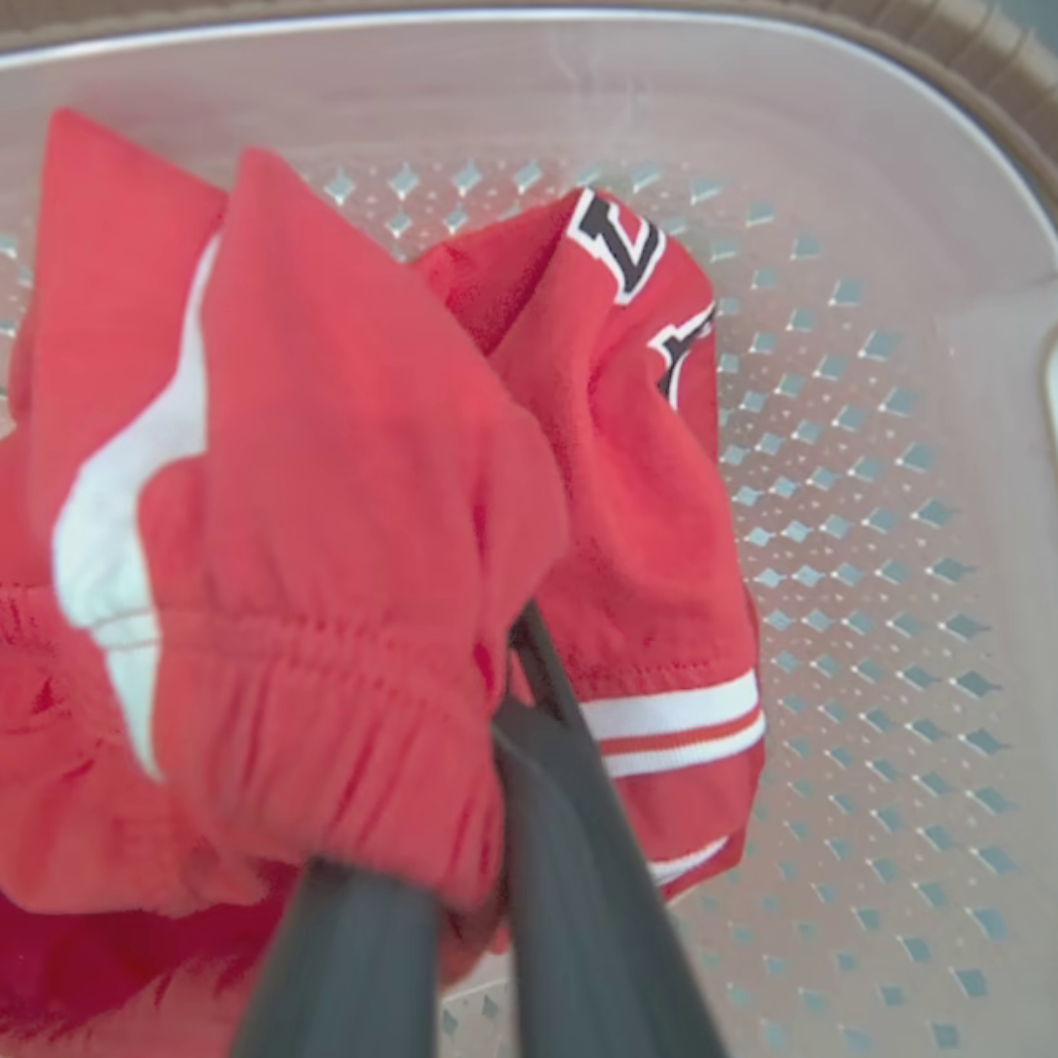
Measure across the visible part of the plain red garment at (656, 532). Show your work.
Real size ≈ 12.5 cm
Edges: (539, 208), (753, 798)
Size in the image = √((753 - 539)² + (798 - 208)²) = 628 px
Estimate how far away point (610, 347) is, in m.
0.146
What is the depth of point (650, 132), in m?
0.149
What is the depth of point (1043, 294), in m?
0.134
